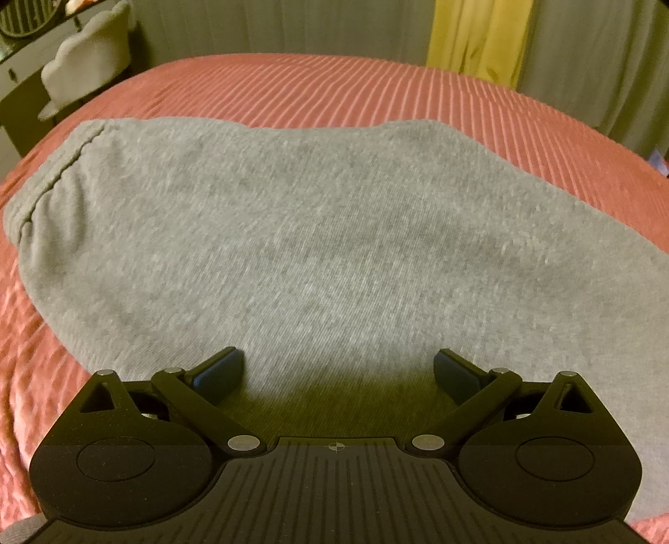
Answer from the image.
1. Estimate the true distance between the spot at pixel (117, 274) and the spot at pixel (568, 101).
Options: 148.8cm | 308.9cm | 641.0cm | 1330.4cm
148.8cm
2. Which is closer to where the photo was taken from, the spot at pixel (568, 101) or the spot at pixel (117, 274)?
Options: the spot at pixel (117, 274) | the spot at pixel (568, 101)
the spot at pixel (117, 274)
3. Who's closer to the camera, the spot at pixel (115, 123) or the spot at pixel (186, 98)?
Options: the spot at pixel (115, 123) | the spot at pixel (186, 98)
the spot at pixel (115, 123)
